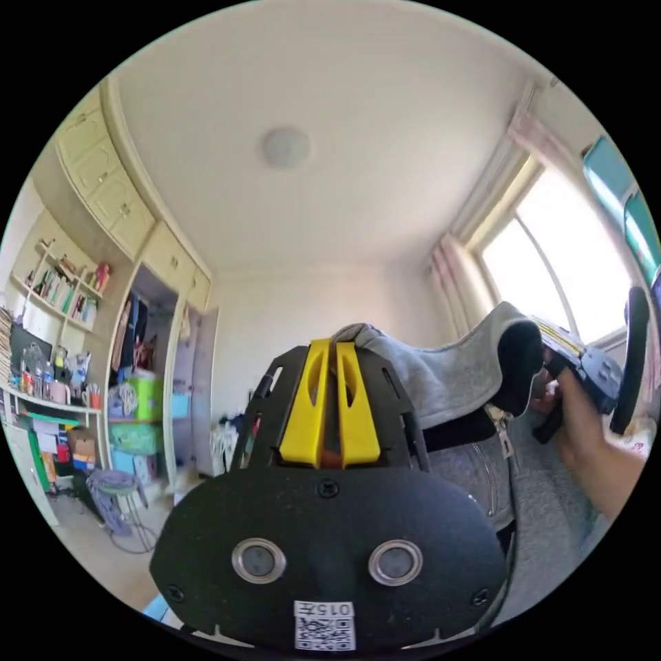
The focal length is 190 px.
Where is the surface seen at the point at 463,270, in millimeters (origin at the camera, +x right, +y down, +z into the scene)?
(1708, -865, 2089)

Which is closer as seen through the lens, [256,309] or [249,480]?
[249,480]

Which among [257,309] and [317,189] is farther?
[257,309]

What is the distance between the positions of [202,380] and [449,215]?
3.799 metres

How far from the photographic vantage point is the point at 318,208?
6.125 feet

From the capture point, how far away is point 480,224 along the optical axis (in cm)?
182.7

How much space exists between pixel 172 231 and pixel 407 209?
2798 millimetres

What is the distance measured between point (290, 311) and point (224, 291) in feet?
3.570

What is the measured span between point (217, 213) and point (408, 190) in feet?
7.036

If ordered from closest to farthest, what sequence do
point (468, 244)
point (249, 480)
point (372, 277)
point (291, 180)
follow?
point (249, 480) < point (291, 180) < point (468, 244) < point (372, 277)

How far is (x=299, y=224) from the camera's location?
205.8 centimetres

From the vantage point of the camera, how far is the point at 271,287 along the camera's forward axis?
263.8 cm

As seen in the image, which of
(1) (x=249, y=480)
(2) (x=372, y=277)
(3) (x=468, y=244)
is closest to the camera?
(1) (x=249, y=480)

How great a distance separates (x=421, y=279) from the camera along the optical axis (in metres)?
3.011

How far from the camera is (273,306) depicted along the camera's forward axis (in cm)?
256.6

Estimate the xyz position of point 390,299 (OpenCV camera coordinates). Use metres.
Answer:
(0.872, -0.554, 2.800)

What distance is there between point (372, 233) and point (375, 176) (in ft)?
2.665

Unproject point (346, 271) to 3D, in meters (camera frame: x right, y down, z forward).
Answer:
(0.211, -0.991, 2.842)

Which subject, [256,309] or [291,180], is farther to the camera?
[256,309]

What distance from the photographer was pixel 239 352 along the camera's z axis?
2356 mm

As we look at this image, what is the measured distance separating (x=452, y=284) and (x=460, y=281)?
0.161 meters

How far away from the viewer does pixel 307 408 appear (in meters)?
0.078

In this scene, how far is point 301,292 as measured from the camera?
266.4 cm
